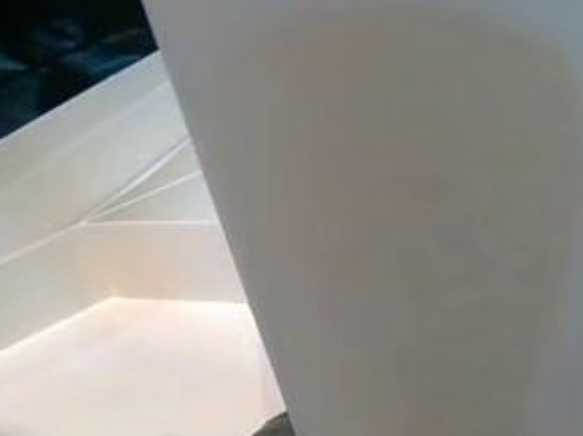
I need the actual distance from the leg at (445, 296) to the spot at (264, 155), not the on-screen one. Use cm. approx 1.6 cm
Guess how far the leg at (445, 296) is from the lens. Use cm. Looks like 5.3 cm.
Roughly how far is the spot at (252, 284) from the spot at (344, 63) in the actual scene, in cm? The distance is about 1.9 cm.
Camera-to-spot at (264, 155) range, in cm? Roughly 5.7 cm.
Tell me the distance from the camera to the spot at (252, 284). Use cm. Somewhere near 6.3 cm.
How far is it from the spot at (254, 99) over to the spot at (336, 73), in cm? I get 0.6 cm.
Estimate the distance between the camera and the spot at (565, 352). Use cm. Around 5.4 cm.
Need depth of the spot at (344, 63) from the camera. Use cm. Looks like 5.3 cm.
